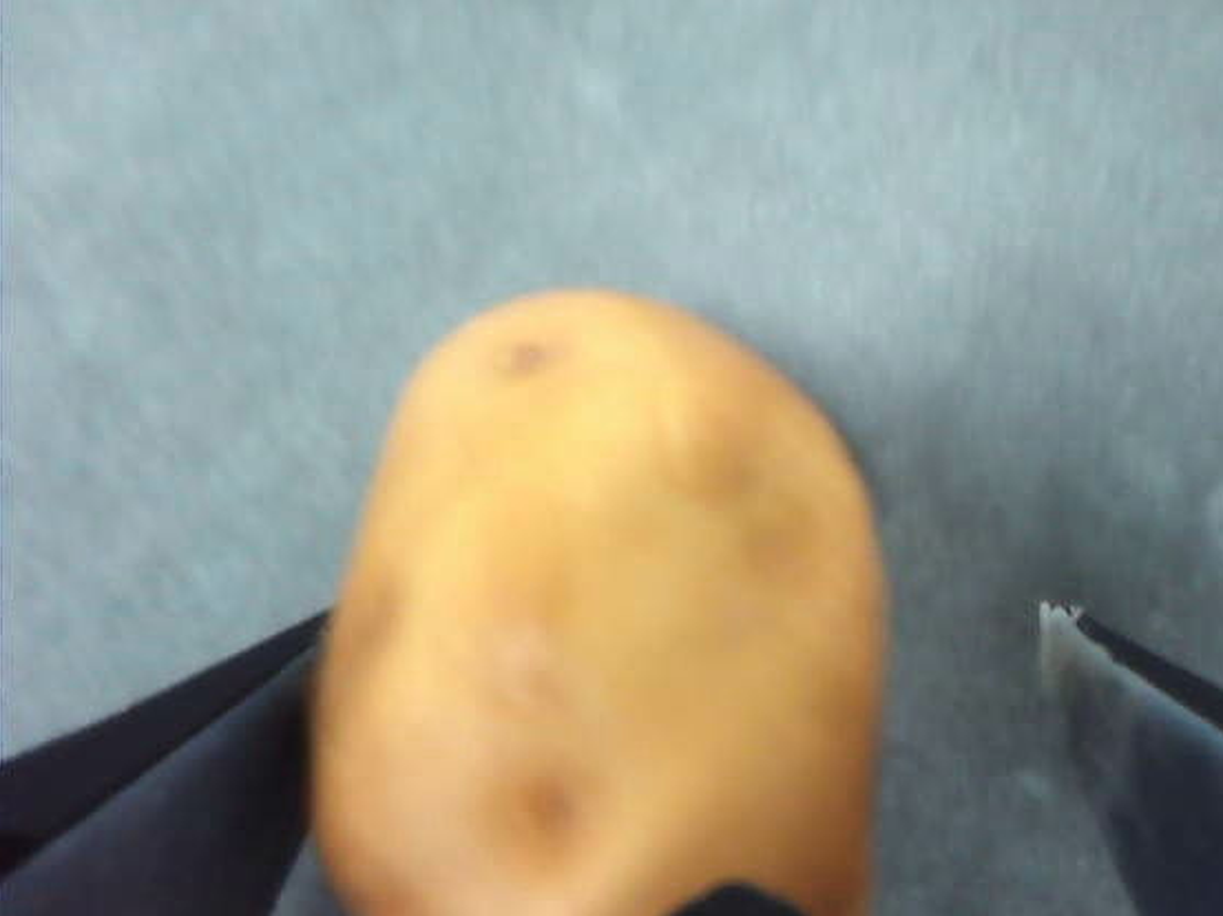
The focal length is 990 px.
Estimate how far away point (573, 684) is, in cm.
8.5
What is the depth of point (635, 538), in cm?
9.5
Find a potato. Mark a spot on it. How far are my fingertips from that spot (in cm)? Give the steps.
Where the fingertips would meet: pixel (722, 629), depth ≈ 13.4 cm
Potato: pixel (598, 618), depth ≈ 8.9 cm
Forward = object depth − fingertip depth = 8.9 − 13.4 = -4.5 cm
Right of the fingertips ≈ -1.1 cm
Down from the fingertips ≈ -1.0 cm
Distance = √(forward² + right² + down²) = √((-4.5)² + (-1.1)² + (-1.0)²) = 4.7 cm
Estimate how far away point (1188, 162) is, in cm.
18.8
